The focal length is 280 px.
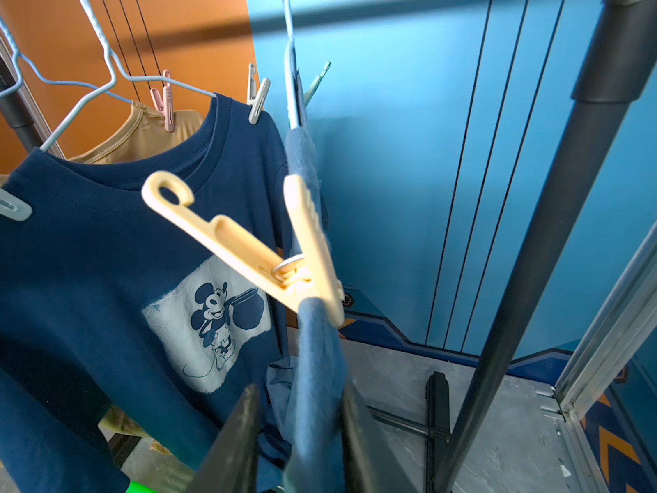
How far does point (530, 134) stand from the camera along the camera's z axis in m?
0.412

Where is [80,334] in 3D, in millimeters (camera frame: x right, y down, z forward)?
(-231, 76, 235)

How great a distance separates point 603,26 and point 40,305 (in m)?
0.403

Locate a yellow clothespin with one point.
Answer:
[256,256]

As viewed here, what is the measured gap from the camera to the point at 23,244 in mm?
190

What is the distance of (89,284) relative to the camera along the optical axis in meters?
0.235

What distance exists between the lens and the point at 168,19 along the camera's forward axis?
42.5 cm

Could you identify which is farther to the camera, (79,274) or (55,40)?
(55,40)

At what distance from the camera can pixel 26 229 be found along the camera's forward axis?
0.621ft

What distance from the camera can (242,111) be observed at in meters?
0.349

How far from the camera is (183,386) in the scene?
37.0cm

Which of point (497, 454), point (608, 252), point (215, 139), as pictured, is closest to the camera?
point (215, 139)

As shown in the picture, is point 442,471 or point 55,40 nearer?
point 442,471

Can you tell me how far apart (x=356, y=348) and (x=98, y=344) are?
0.547 metres

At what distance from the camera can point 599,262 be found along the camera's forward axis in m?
0.485

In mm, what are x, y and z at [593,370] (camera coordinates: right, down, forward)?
(472, 207, 553)

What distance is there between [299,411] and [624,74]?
20.3cm

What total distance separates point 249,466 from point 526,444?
644 mm
